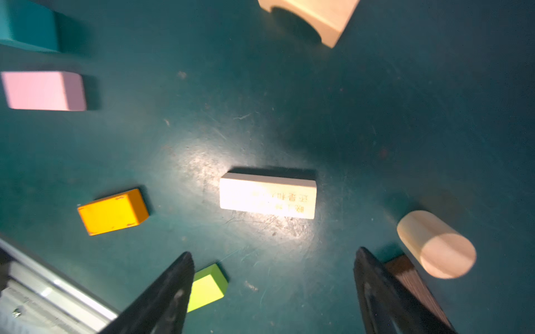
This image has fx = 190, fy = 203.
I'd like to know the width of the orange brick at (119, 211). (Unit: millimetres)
30
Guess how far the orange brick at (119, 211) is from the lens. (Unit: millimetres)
171
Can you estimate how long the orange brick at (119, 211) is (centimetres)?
6.1
